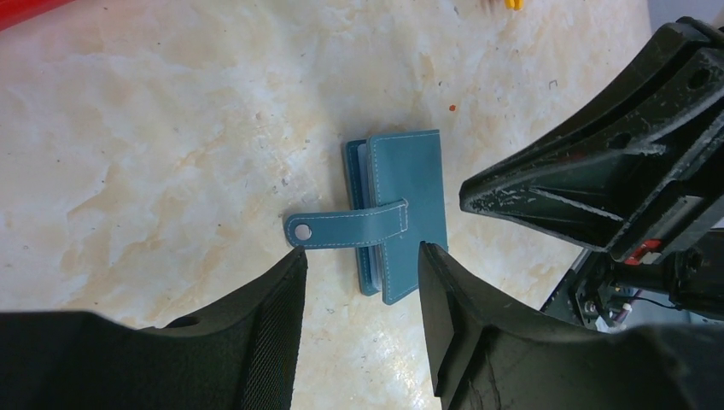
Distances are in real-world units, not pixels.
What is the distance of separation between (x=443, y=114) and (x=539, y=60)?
14.6 centimetres

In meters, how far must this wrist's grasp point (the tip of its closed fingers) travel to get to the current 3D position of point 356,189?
0.088

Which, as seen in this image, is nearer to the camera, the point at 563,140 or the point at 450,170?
the point at 563,140

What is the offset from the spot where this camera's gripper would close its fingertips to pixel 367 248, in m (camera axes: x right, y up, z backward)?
(0.000, -0.008, -0.088)

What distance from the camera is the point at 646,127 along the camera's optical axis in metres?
0.152

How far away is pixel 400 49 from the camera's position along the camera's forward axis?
0.255 m

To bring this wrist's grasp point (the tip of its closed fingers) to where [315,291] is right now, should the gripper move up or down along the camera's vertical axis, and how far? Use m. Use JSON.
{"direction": "down", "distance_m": 0.035}

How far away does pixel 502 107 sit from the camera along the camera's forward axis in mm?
326

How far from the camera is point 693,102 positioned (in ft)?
0.456

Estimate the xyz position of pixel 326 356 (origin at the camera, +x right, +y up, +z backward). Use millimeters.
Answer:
(-27, -98, -239)

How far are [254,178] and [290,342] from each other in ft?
0.395

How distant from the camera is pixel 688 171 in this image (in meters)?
0.156

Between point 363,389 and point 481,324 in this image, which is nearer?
point 481,324

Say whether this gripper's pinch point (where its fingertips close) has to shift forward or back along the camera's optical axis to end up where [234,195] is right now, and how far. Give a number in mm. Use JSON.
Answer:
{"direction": "forward", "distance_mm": 48}

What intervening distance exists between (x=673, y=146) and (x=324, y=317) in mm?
202

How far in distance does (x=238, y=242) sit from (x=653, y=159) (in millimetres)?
207

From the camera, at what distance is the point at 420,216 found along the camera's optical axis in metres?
0.249

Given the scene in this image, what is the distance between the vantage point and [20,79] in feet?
0.477

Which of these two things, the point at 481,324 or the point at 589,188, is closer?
the point at 481,324

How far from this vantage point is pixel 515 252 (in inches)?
13.93

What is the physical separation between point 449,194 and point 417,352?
0.414 ft

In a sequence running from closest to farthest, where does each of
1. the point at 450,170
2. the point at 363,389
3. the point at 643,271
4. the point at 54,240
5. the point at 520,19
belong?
1. the point at 54,240
2. the point at 363,389
3. the point at 450,170
4. the point at 520,19
5. the point at 643,271

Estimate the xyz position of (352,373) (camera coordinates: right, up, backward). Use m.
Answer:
(-0.011, -0.115, -0.251)

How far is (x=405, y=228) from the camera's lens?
234 millimetres

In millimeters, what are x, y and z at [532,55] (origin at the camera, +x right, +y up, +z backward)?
(155, 141, -347)

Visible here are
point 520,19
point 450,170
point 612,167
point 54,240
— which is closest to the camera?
point 54,240

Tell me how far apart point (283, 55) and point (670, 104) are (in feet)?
0.608
